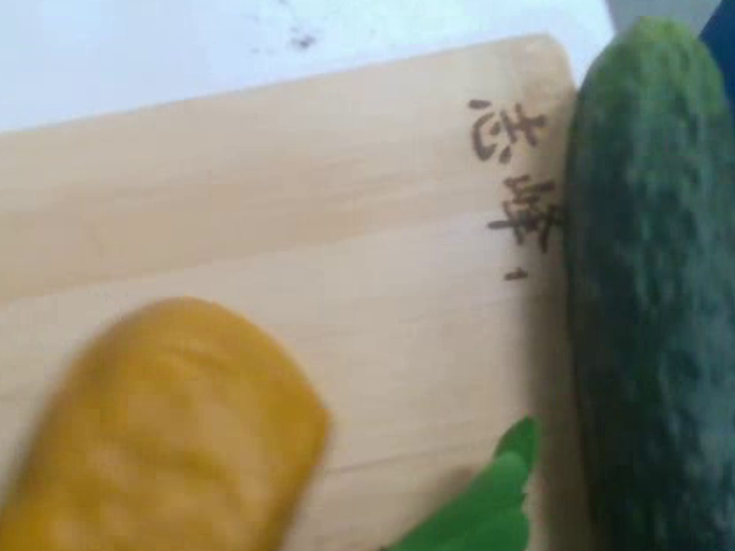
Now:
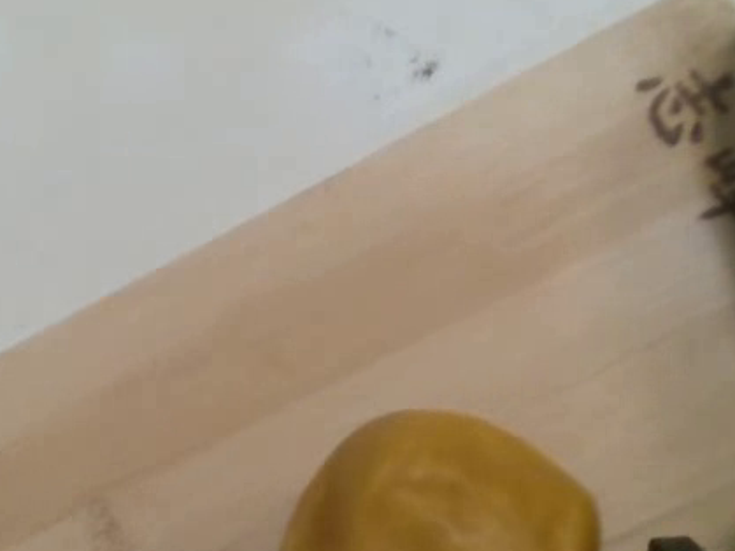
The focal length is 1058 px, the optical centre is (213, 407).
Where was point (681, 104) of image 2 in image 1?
[500, 128]
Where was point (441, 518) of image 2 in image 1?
[205, 389]
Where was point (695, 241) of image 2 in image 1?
[475, 244]
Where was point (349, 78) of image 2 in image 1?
[234, 22]
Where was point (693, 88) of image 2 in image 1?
[514, 119]
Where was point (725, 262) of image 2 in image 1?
[495, 267]
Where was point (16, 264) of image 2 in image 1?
out of view
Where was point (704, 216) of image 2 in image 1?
[489, 226]
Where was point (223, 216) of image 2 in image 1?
[88, 106]
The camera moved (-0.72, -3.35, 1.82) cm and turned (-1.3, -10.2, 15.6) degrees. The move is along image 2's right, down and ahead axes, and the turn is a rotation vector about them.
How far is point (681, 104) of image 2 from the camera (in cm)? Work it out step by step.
Same point in image 1: (500, 128)
Lens distortion: small
With the camera's turn undone = (500, 128) rotated by (1.3, 10.2, -15.6) degrees = (617, -14)
Parallax in y = -14 - 104 = -118 px
Pixels from centre = -14 - 407 = -421 px
Depth = (focal length * move down - pixels from centre * move ahead) / parallax = (1058 * (-3.35) - (-421) * 1.82) / (-118) = (-3544.3 - (-766.22)) / (-118) = -2778.08 / (-118) = 23.5 cm
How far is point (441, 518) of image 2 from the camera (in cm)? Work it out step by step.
Same point in image 1: (205, 389)
Lens distortion: small
With the camera's turn undone = (205, 389) rotated by (1.3, 10.2, -15.6) degrees = (385, 342)
Parallax in y = 342 - 518 = -176 px
Pixels from centre = 342 - 407 = -65 px
Depth = (focal length * move down - pixels from centre * move ahead) / parallax = (1058 * (-3.35) - (-65) * 1.82) / (-176) = (-3544.3 - (-118.3)) / (-176) = -3426 / (-176) = 19.5 cm
